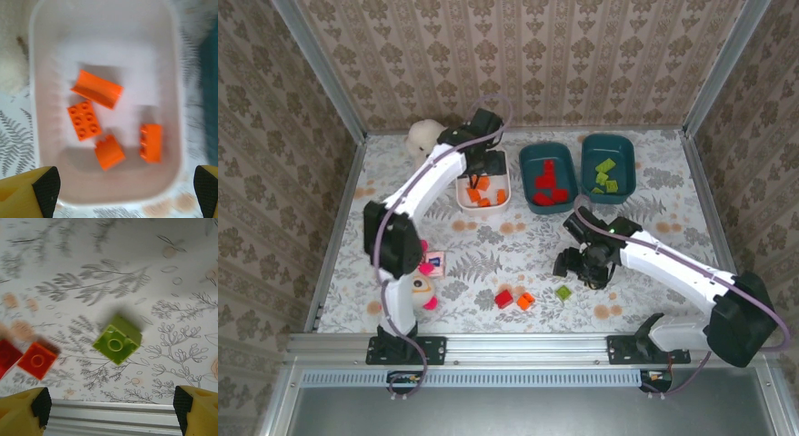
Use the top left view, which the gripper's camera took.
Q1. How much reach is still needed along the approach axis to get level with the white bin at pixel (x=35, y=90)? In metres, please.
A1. approximately 0.105m

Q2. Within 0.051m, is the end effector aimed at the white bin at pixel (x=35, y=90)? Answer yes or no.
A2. no

